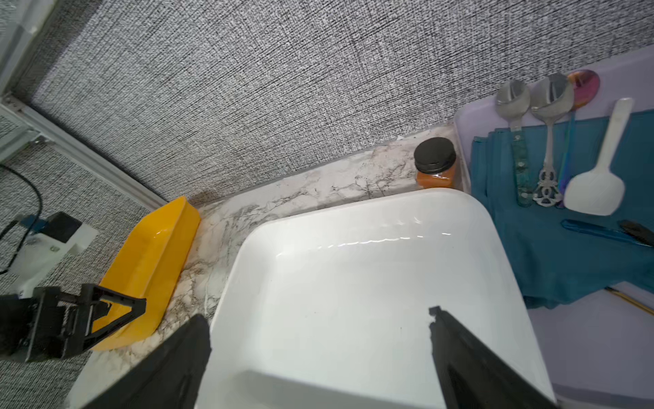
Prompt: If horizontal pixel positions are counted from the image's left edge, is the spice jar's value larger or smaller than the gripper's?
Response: Larger.

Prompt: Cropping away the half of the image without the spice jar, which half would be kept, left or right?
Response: Right.

